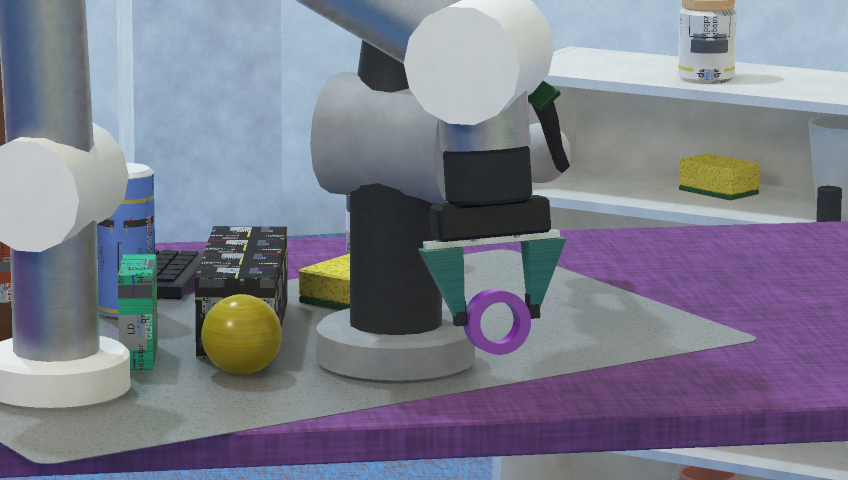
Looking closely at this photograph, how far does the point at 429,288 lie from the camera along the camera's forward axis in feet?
8.00

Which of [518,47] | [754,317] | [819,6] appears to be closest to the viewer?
[518,47]

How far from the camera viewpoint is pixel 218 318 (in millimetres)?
2414

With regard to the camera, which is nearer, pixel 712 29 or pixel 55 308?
pixel 55 308

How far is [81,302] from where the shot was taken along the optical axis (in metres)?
2.35

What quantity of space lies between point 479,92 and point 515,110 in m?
0.04

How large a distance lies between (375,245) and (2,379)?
1.067 ft

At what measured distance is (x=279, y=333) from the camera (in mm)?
2429

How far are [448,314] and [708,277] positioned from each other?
1.234 feet

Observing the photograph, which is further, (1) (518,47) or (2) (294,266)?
(2) (294,266)

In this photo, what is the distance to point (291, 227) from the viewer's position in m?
6.14

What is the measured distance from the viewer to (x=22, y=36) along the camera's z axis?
90.23 inches

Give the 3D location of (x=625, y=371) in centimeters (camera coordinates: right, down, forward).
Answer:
(16.9, 11.0, 246.1)

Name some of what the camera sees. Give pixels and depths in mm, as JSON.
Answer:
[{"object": "box", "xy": [138, 309], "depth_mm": 2443}]

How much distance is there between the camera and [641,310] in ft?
8.71

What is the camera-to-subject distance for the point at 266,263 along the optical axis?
99.27 inches

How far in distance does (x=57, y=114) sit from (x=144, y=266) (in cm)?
20.8

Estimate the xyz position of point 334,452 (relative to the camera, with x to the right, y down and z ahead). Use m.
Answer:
(-0.070, 0.167, 2.301)
